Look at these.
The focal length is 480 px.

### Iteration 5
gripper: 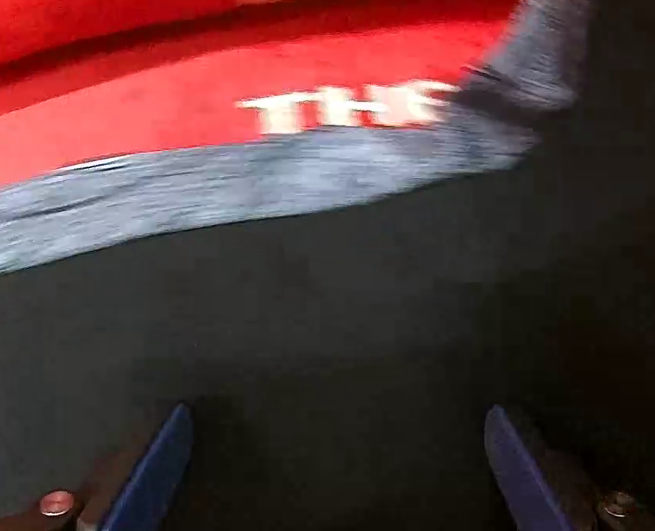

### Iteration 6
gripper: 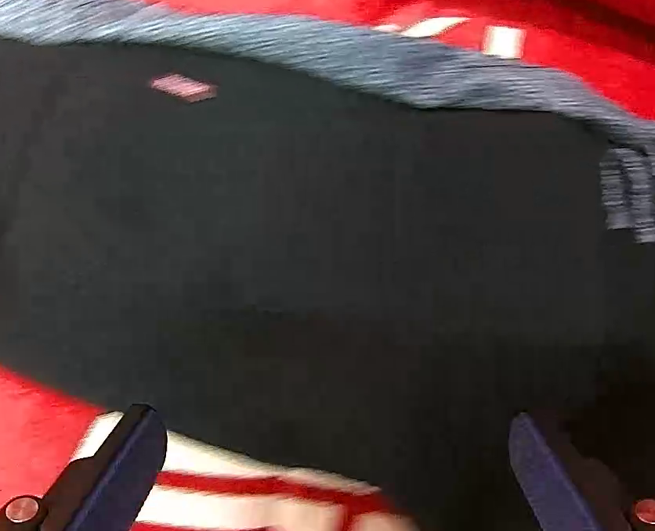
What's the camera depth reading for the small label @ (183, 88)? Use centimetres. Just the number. 20.1
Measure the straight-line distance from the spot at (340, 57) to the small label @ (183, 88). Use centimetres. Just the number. 7.1
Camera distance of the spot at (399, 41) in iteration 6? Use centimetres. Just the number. 21.2
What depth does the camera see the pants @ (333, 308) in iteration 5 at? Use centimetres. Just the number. 15.1
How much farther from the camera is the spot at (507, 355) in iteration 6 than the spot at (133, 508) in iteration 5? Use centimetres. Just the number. 9.3
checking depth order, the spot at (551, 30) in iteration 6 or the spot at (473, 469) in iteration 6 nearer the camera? spot at (473, 469) in iteration 6
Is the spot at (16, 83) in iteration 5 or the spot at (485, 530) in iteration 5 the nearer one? spot at (485, 530) in iteration 5
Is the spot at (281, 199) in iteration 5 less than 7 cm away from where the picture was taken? no
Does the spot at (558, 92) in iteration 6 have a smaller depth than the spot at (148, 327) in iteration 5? no
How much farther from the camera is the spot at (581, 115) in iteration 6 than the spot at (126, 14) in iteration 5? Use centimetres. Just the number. 3.5
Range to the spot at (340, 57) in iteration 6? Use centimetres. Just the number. 19.9
